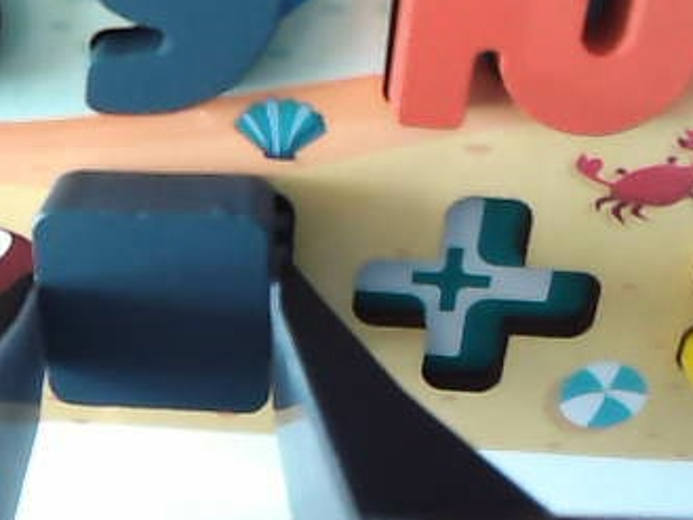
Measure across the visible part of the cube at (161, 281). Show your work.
Actual span ≈ 3.3 cm
Endpoints: (157, 409), (165, 173)
Span in the image = √((165 - 157)² + (409 - 173)²) = 236 px
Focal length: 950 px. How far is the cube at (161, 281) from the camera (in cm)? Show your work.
Depth = focal length · actual span / span in the image = 950 · 3.3 / 236 = 13.3 cm
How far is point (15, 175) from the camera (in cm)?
13.6
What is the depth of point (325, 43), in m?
0.124
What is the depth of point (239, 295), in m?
0.125
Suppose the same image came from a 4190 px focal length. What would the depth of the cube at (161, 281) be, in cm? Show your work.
Depth = focal length · actual span / span in the image = 4190 · 3.3 / 236 = 58.6 cm
